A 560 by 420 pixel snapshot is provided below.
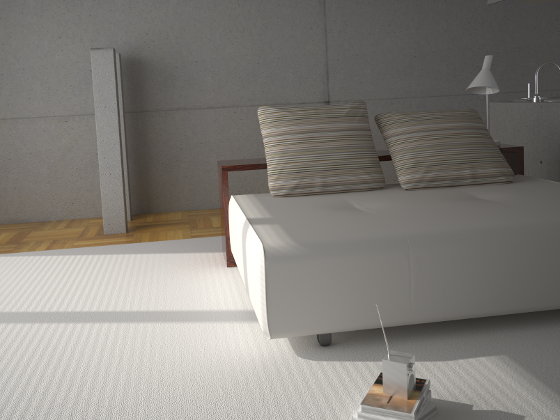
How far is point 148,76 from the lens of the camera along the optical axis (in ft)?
20.8

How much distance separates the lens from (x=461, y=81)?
6942 mm

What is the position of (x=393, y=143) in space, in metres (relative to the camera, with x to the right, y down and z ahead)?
(0.78, -0.46, 4.25)

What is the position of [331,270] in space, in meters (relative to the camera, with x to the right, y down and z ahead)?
(0.23, 0.27, 2.81)

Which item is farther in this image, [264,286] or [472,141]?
[472,141]

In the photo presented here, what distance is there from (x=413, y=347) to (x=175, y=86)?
435cm

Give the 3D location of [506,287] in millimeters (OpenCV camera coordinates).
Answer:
(1059, 358, 2973)

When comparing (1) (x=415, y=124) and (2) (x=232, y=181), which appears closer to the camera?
(1) (x=415, y=124)

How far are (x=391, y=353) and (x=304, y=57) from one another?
4.81 meters

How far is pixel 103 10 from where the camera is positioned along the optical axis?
20.2 ft

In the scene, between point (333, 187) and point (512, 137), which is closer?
point (333, 187)

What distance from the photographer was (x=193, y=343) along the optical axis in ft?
10.0

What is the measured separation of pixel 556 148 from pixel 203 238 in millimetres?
3031

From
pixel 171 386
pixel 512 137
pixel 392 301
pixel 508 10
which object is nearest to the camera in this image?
pixel 171 386

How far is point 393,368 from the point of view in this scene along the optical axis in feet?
7.38

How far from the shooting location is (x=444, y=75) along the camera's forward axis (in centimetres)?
690

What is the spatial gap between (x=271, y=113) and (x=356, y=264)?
5.64ft

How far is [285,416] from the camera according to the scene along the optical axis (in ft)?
7.72

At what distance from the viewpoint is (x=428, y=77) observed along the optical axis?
6865mm

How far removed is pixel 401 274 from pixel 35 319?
2.05 metres

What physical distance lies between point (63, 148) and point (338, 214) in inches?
156

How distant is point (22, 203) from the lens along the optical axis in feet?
20.9

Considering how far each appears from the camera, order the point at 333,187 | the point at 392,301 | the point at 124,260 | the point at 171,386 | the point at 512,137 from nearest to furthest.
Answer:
the point at 171,386 < the point at 392,301 < the point at 333,187 < the point at 124,260 < the point at 512,137
